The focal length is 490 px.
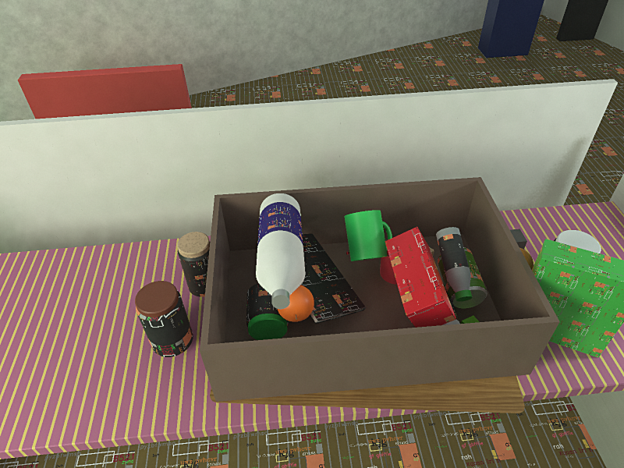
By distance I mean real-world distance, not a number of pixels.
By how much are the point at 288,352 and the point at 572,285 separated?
522mm

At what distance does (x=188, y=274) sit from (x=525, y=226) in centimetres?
83.1

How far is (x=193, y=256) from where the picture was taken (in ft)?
3.276

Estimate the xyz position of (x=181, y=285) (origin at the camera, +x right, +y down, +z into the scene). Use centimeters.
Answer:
(-29.9, 11.7, 111.8)

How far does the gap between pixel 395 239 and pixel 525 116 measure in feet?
1.997

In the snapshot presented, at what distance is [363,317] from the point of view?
3.412 feet

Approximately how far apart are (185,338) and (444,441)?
36.94 inches

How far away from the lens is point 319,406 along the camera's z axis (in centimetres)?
90.1

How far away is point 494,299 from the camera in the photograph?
105.1 cm

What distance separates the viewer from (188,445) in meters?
1.495

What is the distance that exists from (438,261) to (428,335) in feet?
0.859

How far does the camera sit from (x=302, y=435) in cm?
151.1

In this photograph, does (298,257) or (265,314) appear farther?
(265,314)

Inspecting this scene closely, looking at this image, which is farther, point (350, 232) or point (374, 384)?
point (350, 232)

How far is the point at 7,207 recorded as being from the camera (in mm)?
1345

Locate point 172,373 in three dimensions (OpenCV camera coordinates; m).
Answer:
(-0.272, 0.272, 0.957)

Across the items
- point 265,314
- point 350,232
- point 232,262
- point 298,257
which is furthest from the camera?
point 232,262

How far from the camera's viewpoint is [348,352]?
83.4 cm

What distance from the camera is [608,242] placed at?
119.1cm

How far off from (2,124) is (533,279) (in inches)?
48.63

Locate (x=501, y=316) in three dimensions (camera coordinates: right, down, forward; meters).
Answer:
(0.396, 0.172, 1.021)

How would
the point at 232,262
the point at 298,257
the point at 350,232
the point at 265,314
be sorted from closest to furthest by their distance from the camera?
the point at 298,257 < the point at 265,314 < the point at 350,232 < the point at 232,262
